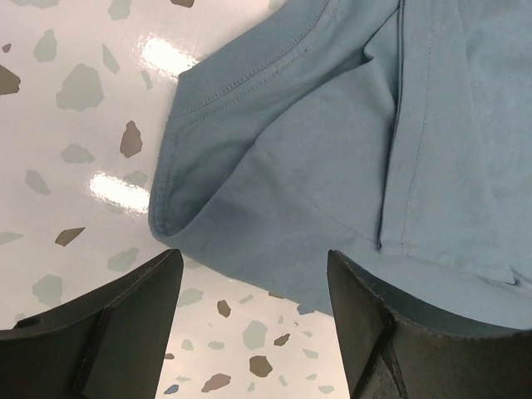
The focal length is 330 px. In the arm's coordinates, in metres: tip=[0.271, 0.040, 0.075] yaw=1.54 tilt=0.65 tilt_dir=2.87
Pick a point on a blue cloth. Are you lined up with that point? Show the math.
Blue cloth: pixel (359, 128)
Where the gripper would land if it went straight down: (238, 218)
Error right in the image: about 0.080 m
Error up in the image: about 0.058 m
Image right, in the arm's axes = (cos(yaw), sin(yaw)) = (cos(1.54), sin(1.54)) = (0.031, 1.000)
Image up, in the arm's axes = (-sin(yaw), cos(yaw)) = (-1.000, 0.031)
Move = error right * image right + error up * image up = 0.080 * (0.031, 1.000) + 0.058 * (-1.000, 0.031) = (-0.056, 0.082) m
New position = tip + move = (0.271, 0.040) + (-0.056, 0.082) = (0.215, 0.122) m
Distance to move = sqrt((-0.056)^2 + 0.082^2) = 0.099 m
Lined up (within 0.02 m)? 0.099 >= 0.02, so no
